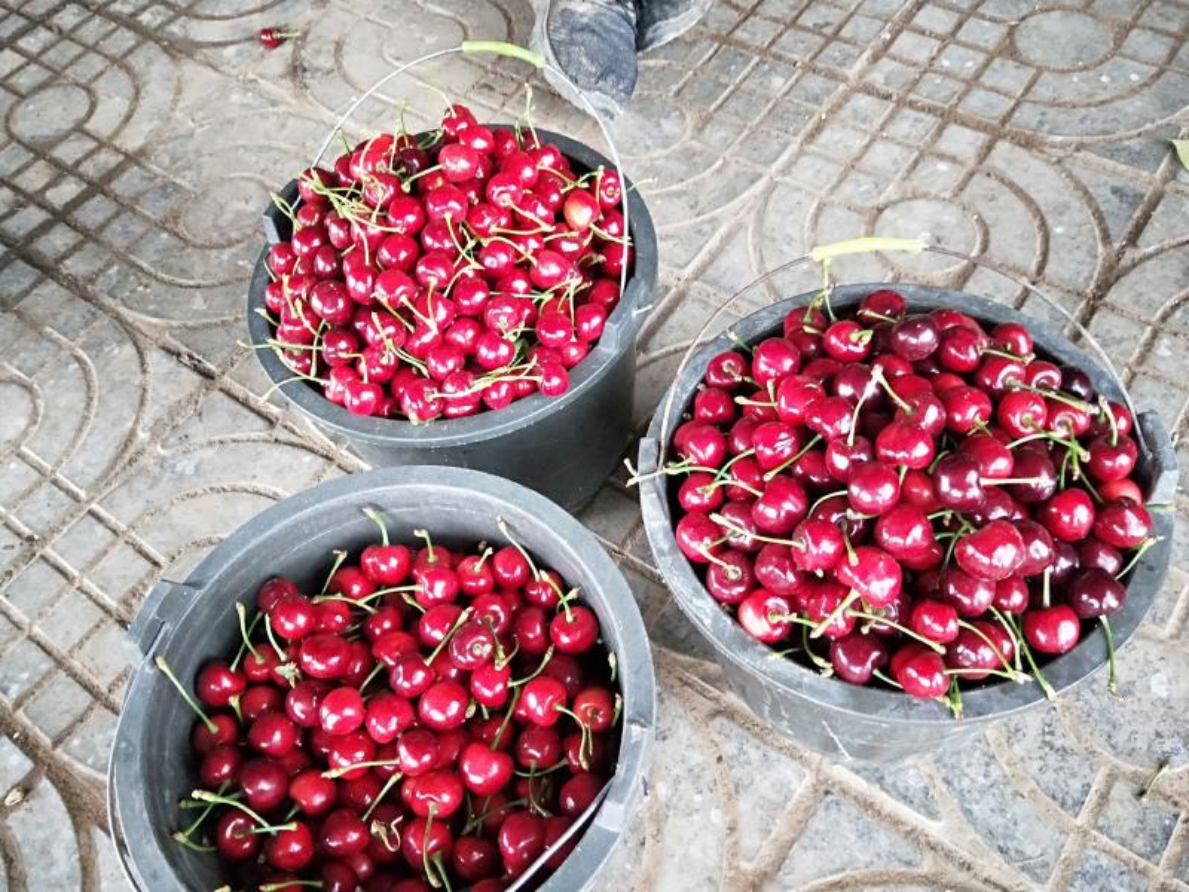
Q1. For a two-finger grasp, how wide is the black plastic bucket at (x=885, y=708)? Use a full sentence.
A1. For the black plastic bucket at (x=885, y=708), the width is 10 in.

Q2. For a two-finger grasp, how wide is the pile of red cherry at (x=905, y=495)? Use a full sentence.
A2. For the pile of red cherry at (x=905, y=495), the width is 10 in.

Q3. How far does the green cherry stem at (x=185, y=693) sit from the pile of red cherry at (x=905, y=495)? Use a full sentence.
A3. The Euclidean distance from the pile of red cherry at (x=905, y=495) to the green cherry stem at (x=185, y=693) measures 15 in.

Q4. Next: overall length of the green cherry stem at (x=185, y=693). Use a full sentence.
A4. Physically, the green cherry stem at (x=185, y=693) is about 2 in in length.

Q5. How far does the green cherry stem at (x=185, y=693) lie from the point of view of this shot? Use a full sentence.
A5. The range from the camera to the green cherry stem at (x=185, y=693) is 29 in.

